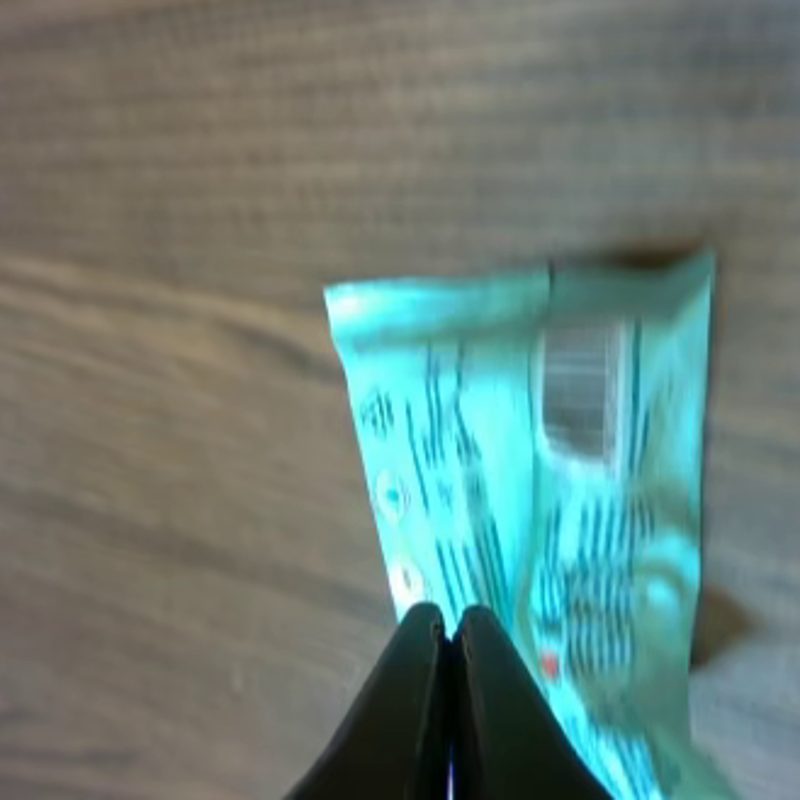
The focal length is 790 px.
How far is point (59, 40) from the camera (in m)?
0.190
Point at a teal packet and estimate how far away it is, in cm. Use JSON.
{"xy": [528, 373], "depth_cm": 16.6}
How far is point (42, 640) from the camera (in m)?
0.258
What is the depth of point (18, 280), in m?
0.216
